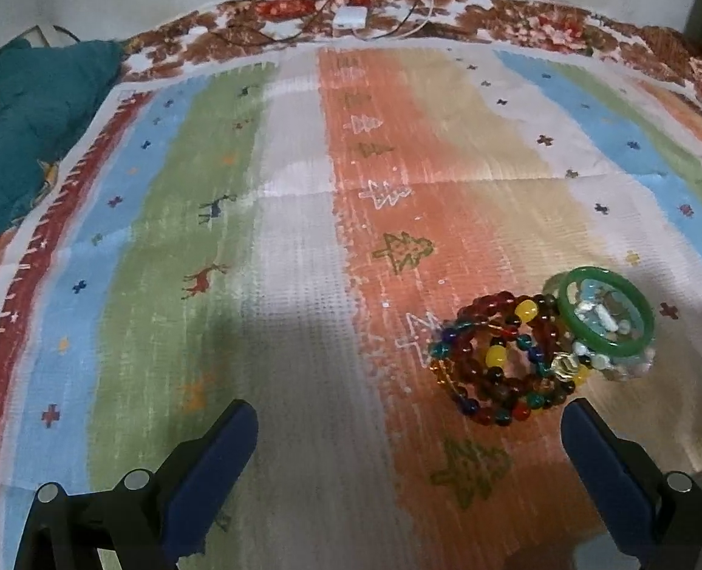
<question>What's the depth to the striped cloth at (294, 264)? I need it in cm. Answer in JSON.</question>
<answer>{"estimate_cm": 25}</answer>
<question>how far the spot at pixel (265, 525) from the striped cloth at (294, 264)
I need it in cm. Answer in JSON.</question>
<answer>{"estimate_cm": 17}</answer>
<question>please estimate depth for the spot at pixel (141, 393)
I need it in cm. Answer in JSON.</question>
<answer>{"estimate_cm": 20}</answer>
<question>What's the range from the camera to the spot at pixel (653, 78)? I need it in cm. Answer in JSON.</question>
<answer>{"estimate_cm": 60}</answer>
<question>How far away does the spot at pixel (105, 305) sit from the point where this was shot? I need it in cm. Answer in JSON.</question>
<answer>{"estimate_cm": 24}</answer>
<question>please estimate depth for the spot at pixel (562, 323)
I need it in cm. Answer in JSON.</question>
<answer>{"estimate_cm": 20}</answer>
